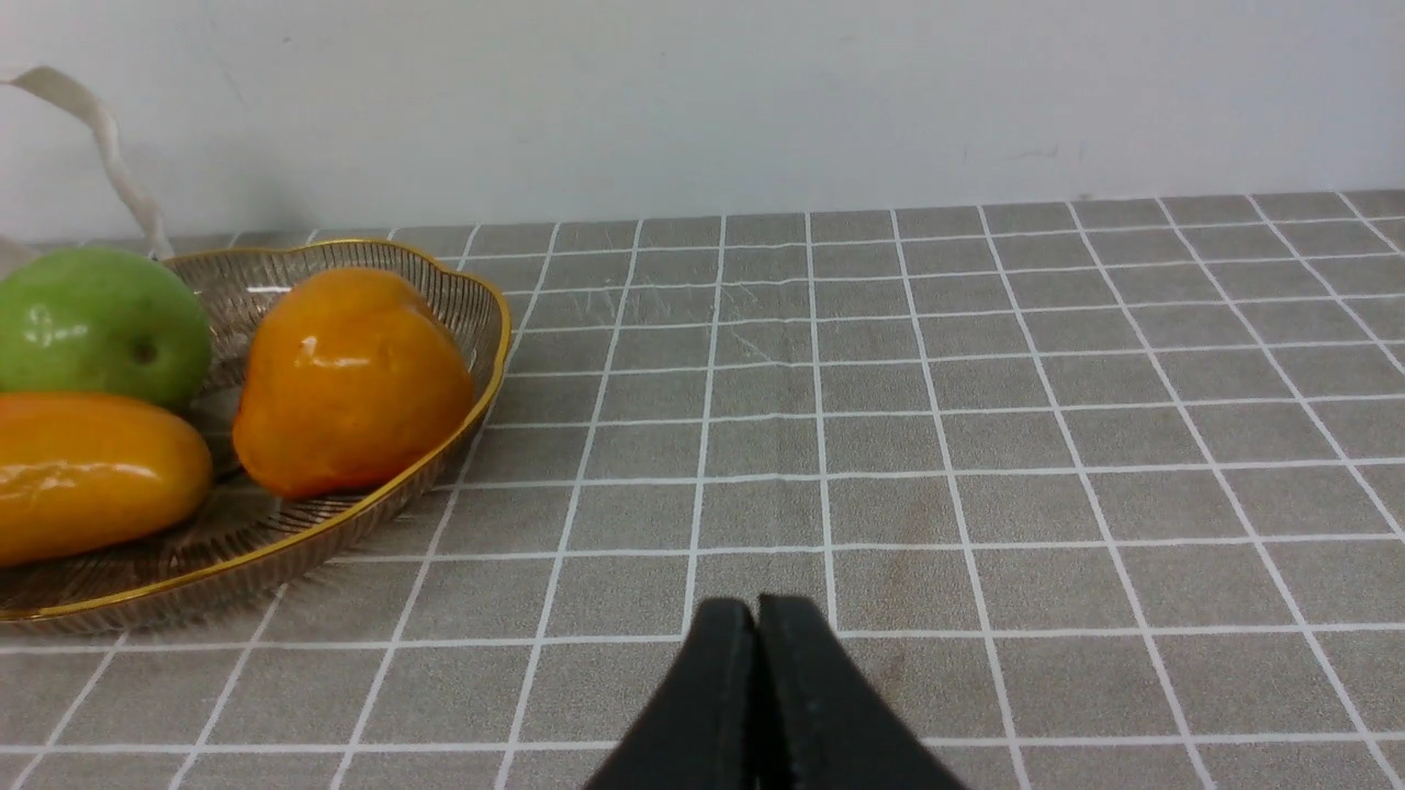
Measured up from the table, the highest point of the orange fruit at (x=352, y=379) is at 0.081 metres.
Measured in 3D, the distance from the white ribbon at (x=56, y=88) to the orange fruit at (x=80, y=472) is 0.261 metres.
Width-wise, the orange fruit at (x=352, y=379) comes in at 0.086 metres.
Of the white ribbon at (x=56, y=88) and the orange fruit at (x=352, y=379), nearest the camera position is the orange fruit.
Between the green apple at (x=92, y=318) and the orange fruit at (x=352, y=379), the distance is 0.121 metres.
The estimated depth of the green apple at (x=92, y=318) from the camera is 0.380 metres.
